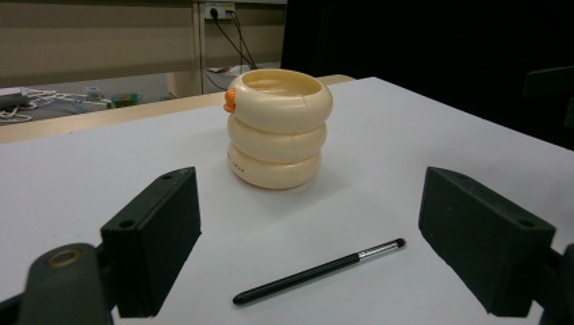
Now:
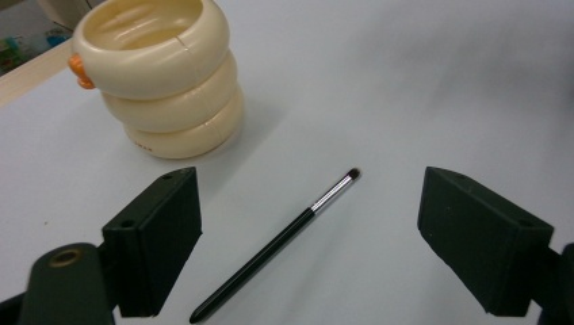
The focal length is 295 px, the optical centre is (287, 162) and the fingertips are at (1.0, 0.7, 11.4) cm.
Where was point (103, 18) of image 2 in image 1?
[250, 78]
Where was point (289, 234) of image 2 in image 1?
[334, 267]
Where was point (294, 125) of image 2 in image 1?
[356, 194]
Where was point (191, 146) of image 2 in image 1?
[272, 179]
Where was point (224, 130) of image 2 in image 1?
[301, 177]
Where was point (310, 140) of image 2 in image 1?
[367, 207]
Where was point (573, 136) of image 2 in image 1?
out of view
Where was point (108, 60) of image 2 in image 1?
[251, 96]
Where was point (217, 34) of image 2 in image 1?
[325, 105]
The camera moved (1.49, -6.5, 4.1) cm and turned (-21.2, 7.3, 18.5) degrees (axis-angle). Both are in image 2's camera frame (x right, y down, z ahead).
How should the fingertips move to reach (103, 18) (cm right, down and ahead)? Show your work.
Match in image 1: (250, 78)
Lens distortion: small
With the camera's turn undone = (250, 78) rotated by (21.2, -7.3, -18.5) degrees = (149, -36)
Parallax in y = -36 − 18 = -54 px
Pixels from centre = -36 − 162 = -198 px
Depth = (focal length × move down − pixels from centre × move ahead) ÷ parallax = (295 × (-6.5) − (-198) × 4.1) ÷ (-54) = (-1917.5 − (-811.8)) ÷ (-54) = -1105.7 ÷ (-54) = 20.5 cm
Right of the camera ≈ -12.9 cm
Down from the camera ≈ -10.2 cm
From the fingertips = (right, down, depth) − fingertips = (-12.9, -10.2, 20.5) − (1.0, 0.7, 11.4) = (-13.9, -10.9, 9.1) cm
If I closed now, would that point be between the fingertips? no
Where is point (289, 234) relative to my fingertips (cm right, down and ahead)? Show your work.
Match in image 1: (334, 267)
Lens distortion: small
With the camera's turn undone = (334, 267) rotated by (21.2, -7.3, -18.5) degrees = (307, 142)
Parallax in y = 142 − 234 = -92 px
Pixels from centre = 142 − 162 = -20 px
Depth = (focal length × move down − pixels from centre × move ahead) ÷ parallax = (295 × (-6.5) − (-20) × 4.1) ÷ (-92) = (-1917.5 − (-82)) ÷ (-92) = -1835.5 ÷ (-92) = 20.0 cm
Right of the camera = (x − centre x) × depth ÷ focal length = (289 − 287) × 20.0 ÷ 295 = 0.1 cm
Down from the camera = (y − centre y) × depth ÷ focal length = (234 − 162) × 20.0 ÷ 295 = 4.9 cm
From the fingertips = (right, down, depth) − fingertips = (0.1, 4.9, 20.0) − (1.0, 0.7, 11.4) = (-0.9, 4.2, 8.6) cm
If I closed now, would that point be between the fingertips? no
